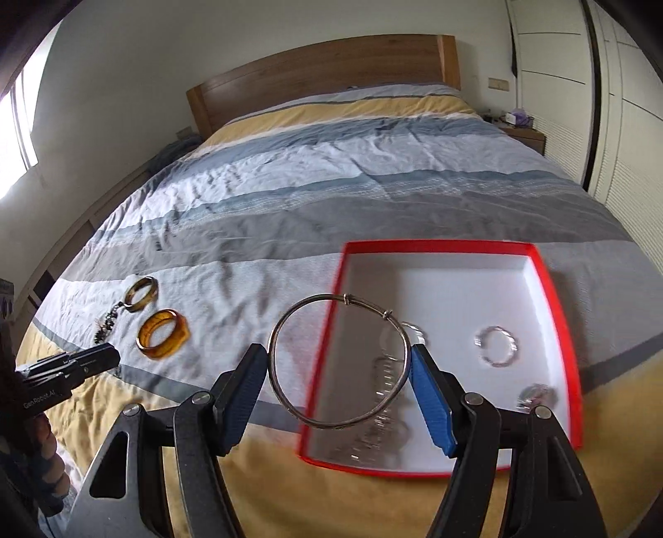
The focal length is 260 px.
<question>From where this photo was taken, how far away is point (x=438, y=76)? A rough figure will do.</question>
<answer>111 cm</answer>
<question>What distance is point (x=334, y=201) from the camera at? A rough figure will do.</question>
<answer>42 cm</answer>
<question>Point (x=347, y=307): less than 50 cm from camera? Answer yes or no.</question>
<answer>Yes</answer>
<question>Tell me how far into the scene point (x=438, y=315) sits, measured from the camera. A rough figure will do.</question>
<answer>22 cm</answer>
